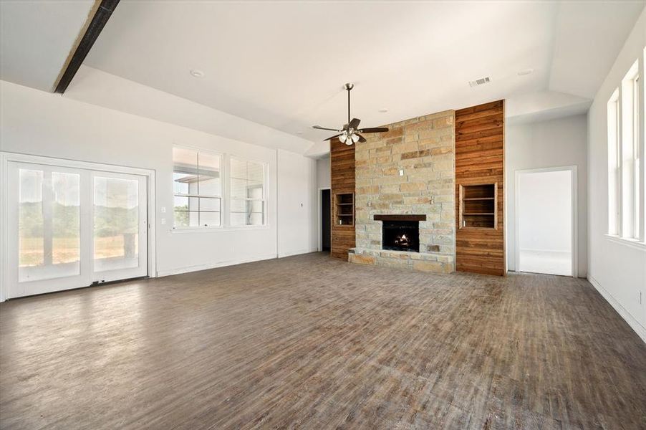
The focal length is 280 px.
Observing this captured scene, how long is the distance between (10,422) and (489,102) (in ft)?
24.3

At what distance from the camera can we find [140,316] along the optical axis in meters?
3.39

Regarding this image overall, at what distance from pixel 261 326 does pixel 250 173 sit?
529 cm

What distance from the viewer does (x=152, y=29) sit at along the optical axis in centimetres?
328

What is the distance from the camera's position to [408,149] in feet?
21.7

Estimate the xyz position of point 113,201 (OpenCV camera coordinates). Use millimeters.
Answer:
(-3887, -246, 5184)

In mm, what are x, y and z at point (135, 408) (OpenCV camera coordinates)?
(-1155, 1190, 1717)

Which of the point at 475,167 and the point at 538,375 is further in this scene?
the point at 475,167

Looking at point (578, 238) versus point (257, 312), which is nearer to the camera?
point (257, 312)

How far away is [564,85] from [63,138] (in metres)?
8.29

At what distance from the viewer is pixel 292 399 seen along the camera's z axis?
1.81 m

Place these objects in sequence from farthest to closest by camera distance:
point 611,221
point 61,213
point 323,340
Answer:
1. point 61,213
2. point 611,221
3. point 323,340

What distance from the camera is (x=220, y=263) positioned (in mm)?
6758

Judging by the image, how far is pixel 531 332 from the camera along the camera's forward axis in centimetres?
283

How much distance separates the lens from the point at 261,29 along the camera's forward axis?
10.9ft

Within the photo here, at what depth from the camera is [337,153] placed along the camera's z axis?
809 cm

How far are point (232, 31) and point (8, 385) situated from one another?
384 centimetres

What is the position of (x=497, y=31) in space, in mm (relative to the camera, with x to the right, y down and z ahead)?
(2131, -2236, 3414)

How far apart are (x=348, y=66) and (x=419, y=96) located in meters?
1.86

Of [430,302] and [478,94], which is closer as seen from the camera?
[430,302]

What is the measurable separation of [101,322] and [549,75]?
23.9 feet

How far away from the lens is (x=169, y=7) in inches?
115

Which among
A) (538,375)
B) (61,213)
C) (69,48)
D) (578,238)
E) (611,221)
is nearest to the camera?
(538,375)
